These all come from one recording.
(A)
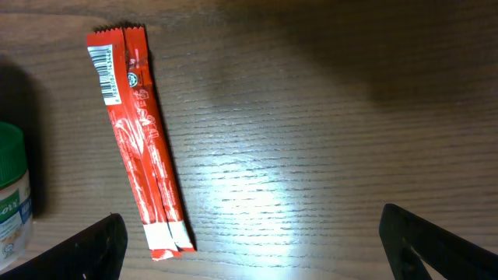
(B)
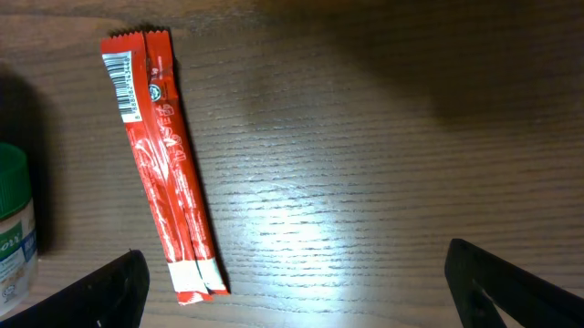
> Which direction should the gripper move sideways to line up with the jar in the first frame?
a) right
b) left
b
